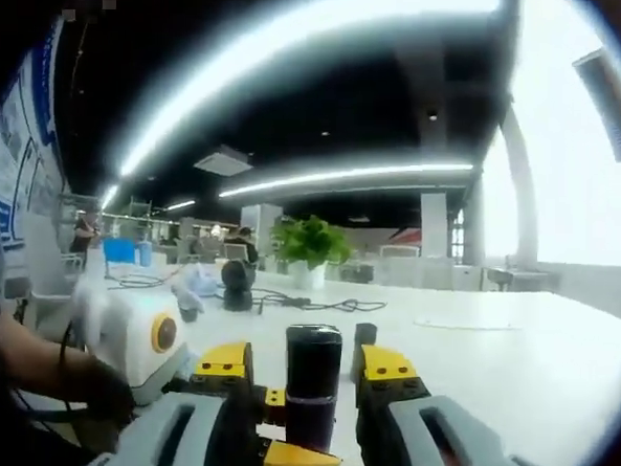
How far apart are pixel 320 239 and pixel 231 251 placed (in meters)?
2.736

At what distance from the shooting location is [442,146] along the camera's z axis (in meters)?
2.934

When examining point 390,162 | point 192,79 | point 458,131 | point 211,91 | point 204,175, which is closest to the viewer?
point 192,79

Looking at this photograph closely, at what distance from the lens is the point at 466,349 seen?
0.294m

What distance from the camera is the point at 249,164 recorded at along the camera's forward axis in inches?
152.41

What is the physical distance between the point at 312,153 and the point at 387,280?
2.877m

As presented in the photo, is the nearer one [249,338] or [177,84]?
[249,338]

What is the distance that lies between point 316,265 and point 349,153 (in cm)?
315.5

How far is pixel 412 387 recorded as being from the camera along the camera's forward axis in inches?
2.40

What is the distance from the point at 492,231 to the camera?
2.681 m

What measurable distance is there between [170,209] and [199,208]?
0.774 meters

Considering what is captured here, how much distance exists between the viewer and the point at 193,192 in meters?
5.061

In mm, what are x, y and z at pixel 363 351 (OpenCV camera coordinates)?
(26, 57, 93)

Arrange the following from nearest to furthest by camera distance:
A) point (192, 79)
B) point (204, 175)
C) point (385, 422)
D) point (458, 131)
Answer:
1. point (385, 422)
2. point (192, 79)
3. point (458, 131)
4. point (204, 175)

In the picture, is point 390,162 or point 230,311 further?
point 390,162

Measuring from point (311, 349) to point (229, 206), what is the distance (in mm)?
5581

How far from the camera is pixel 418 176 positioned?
164.34 inches

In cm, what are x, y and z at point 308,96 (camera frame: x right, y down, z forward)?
(-2.9, -163.1, 229.1)

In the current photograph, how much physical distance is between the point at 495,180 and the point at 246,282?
3722 mm

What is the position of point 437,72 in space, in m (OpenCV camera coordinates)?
(1.305, -1.689, 1.566)

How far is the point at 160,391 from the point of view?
0.093 meters

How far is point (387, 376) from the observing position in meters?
0.071

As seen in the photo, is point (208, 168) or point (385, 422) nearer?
point (385, 422)
